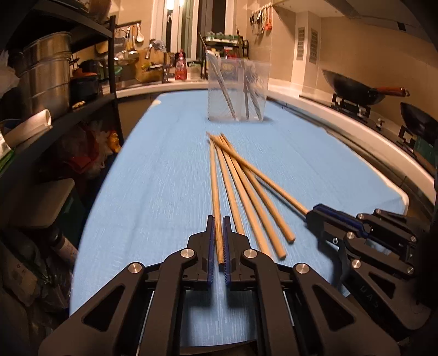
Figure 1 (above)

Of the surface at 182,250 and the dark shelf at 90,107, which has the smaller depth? the surface at 182,250
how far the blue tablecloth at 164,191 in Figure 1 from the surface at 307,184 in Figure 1 approximately 17.1cm
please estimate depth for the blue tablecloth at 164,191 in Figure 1 approximately 17.3cm
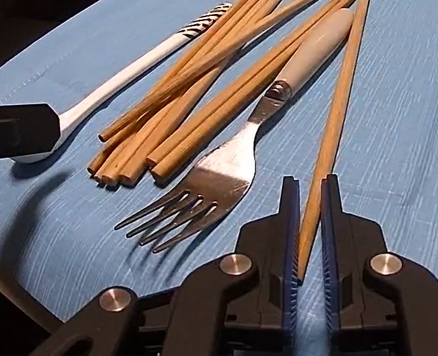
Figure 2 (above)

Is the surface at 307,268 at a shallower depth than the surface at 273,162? yes
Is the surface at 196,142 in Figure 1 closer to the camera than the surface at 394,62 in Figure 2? no
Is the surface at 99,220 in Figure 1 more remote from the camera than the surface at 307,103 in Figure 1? no
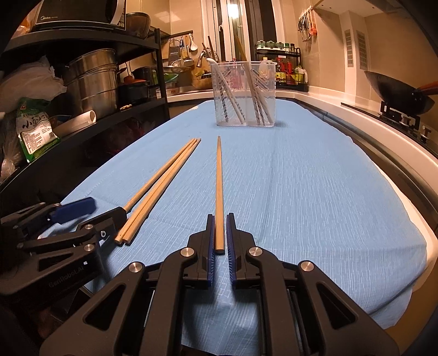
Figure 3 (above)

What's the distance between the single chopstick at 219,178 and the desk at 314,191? approximately 10.6cm
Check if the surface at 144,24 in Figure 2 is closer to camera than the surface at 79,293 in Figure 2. no
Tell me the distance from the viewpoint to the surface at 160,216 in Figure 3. approximately 14.5cm
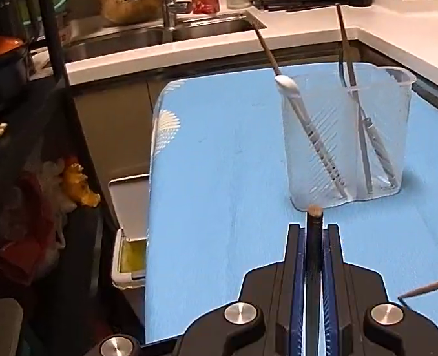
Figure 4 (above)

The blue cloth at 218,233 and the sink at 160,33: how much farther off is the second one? approximately 89.7cm
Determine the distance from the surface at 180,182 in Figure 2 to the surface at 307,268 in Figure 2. approximately 6.0cm
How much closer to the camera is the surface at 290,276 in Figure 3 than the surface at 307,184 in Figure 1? 13.2cm
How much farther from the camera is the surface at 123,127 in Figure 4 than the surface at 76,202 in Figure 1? 65.5cm
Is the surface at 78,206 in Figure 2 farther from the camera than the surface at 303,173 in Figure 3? no
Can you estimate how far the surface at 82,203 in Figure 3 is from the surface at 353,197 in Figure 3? approximately 30.0cm
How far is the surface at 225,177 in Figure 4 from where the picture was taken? approximately 56.3cm
